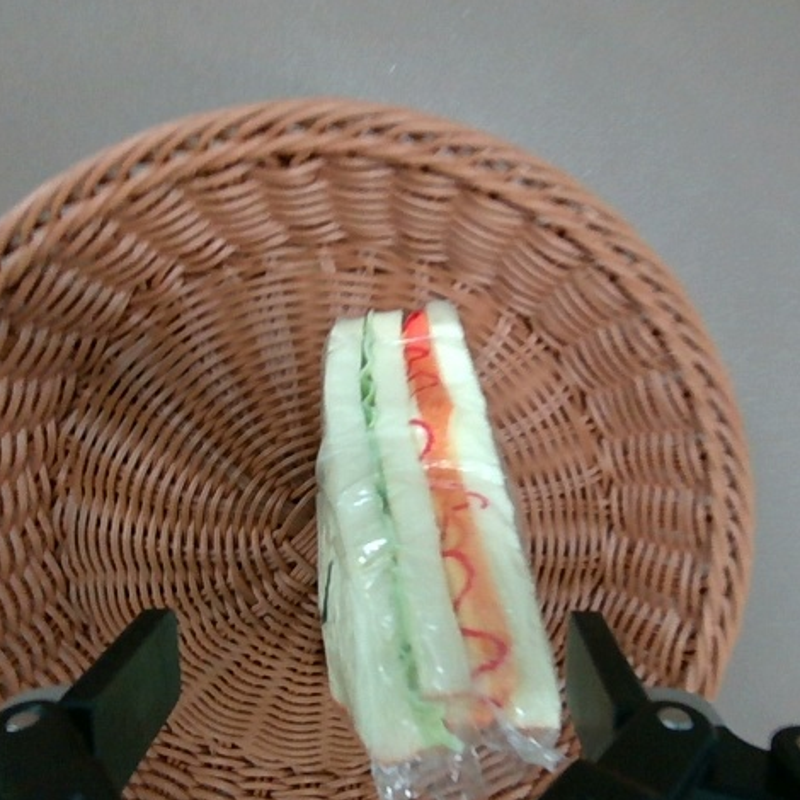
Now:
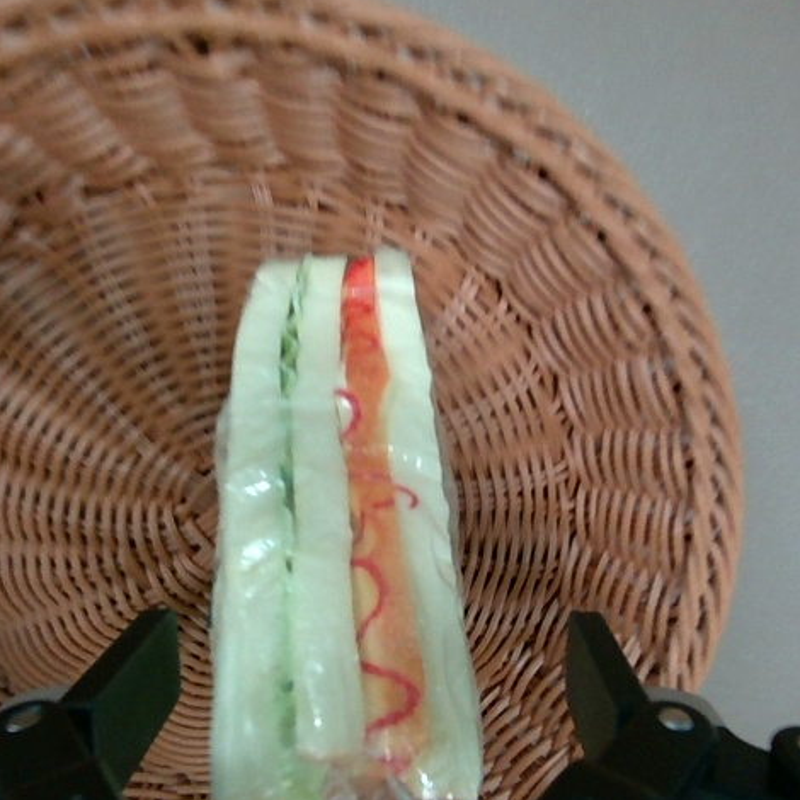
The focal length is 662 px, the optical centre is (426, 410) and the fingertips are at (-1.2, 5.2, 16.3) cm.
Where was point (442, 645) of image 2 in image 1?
[521, 610]
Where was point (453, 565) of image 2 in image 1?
[521, 551]
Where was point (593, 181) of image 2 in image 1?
[602, 235]
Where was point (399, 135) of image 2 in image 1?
[440, 211]
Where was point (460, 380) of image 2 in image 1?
[503, 403]
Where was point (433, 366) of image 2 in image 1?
[483, 394]
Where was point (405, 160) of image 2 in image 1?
[447, 229]
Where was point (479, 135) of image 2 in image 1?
[507, 207]
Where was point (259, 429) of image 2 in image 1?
[356, 456]
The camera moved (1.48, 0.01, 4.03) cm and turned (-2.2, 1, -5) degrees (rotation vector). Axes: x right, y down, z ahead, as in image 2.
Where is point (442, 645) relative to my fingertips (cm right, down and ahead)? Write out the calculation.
In image 1: (521, 610)
Lens distortion: small
Without the rotation = (521, 610) rotated by (2.2, -1, 5) degrees = (492, 589)
Shift in y = 589 − 645 = -56 px
Pixels from centre = 589 − 410 = 179 px
Depth = (focal length × move down − pixels from centre × move ahead) ÷ shift = (662 × 0.01 − 179 × 4.03) ÷ (-56) = (6.62 − 721.37) ÷ (-56) = -714.75 ÷ (-56) = 12.8 cm
Right of the camera = (x − centre x) × depth ÷ focal length = (442 − 426) × 12.8 ÷ 662 = 0.3 cm
Down from the camera = (y − centre y) × depth ÷ focal length = (645 − 410) × 12.8 ÷ 662 = 4.5 cm
Offset = (right, down, depth) − fingertips = (0.3, 4.5, 12.8) − (-1.2, 5.2, 16.3) = (1.5, -0.7, -3.5) cm
If I closed now, would that point be between the fingertips? maybe
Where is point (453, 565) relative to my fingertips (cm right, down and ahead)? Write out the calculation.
In image 1: (521, 551)
Lens distortion: small
Without the rotation = (521, 551) rotated by (2.2, -1, 5) degrees = (497, 532)
Shift in x = 497 − 453 = 44 px
Pixels from centre = 497 − 426 = 71 px
Depth = (focal length × move right − pixels from centre × move ahead) ÷ shift = (662 × 1.48 − 71 × 4.03) ÷ 44 = (979.76 − 286.13) ÷ 44 = 693.63 ÷ 44 = 15.8 cm
Right of the camera = (x − centre x) × depth ÷ focal length = (453 − 426) × 15.8 ÷ 662 = 0.6 cm
Down from the camera = (y − centre y) × depth ÷ focal length = (565 − 410) × 15.8 ÷ 662 = 3.7 cm
Offset = (right, down, depth) − fingertips = (0.6, 3.7, 15.8) − (-1.2, 5.2, 16.3) = (1.8, -1.5, -0.5) cm
If I closed now, would that point be between the fingertips? maybe
